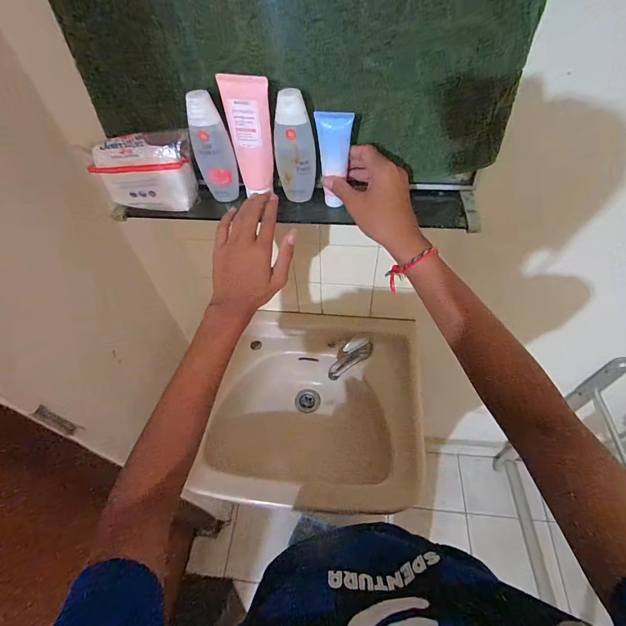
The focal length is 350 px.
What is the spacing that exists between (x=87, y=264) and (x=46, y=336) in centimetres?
14.5

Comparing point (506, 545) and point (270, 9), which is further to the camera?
point (506, 545)

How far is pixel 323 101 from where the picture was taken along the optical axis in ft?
1.380

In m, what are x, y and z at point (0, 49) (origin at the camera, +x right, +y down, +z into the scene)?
(-0.396, -0.334, 0.442)

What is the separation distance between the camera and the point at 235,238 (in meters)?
0.439

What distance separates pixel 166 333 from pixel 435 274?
2.073 ft

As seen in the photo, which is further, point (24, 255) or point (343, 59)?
point (24, 255)

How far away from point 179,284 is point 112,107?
426 mm

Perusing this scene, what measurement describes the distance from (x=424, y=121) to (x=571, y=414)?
1.186 feet

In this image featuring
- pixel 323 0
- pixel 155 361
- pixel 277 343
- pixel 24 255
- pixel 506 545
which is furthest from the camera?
pixel 506 545

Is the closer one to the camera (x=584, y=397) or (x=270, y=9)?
(x=270, y=9)

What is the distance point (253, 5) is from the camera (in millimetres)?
369

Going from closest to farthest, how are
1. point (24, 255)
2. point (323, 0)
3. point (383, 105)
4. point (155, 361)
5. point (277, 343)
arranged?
1. point (323, 0)
2. point (383, 105)
3. point (24, 255)
4. point (155, 361)
5. point (277, 343)

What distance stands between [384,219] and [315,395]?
1.947ft

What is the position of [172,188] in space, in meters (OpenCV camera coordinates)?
(-0.186, -0.165, 0.463)

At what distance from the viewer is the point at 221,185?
472 mm

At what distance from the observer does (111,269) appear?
669 millimetres

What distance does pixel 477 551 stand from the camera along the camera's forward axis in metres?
1.300

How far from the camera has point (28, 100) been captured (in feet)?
1.600

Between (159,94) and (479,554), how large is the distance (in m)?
1.663

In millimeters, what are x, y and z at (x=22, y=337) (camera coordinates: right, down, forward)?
(-417, 35, 501)

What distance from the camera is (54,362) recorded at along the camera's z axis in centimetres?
55.2

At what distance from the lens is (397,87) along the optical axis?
0.407 metres
